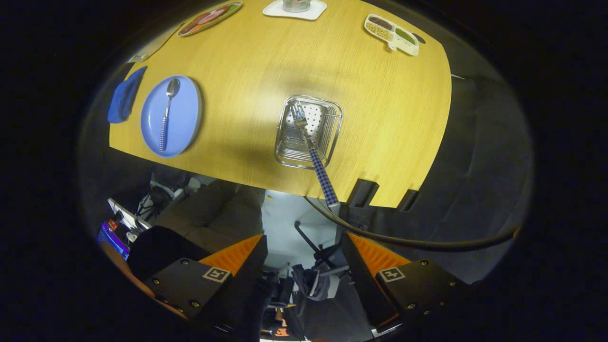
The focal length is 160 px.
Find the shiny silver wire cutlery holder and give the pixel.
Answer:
(312,130)

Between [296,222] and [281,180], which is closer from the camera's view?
[281,180]

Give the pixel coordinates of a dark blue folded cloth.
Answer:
(125,95)

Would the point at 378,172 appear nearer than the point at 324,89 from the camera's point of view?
No

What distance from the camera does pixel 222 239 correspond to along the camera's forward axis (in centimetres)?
32.3

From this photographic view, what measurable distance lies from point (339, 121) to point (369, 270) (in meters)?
0.271

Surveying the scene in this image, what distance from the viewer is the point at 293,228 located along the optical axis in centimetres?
143.2

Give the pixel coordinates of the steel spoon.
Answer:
(166, 114)

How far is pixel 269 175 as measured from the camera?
1.049 ft

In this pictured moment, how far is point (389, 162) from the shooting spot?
1.060 feet

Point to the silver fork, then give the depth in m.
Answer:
(313, 152), 0.206 m

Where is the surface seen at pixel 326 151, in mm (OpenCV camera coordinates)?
(37, -58, 301)

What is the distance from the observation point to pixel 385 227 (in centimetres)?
109.9

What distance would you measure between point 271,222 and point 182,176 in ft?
3.070

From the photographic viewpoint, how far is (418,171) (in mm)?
342

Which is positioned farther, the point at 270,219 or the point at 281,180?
the point at 270,219

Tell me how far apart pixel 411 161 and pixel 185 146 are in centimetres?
52.4

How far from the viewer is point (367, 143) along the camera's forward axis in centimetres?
30.0

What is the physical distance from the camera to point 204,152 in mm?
278

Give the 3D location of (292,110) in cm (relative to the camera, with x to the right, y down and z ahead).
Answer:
(-2.7, -13.7, 25.5)

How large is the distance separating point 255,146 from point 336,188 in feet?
0.662

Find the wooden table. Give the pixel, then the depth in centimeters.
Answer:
(380, 109), 26.7 centimeters
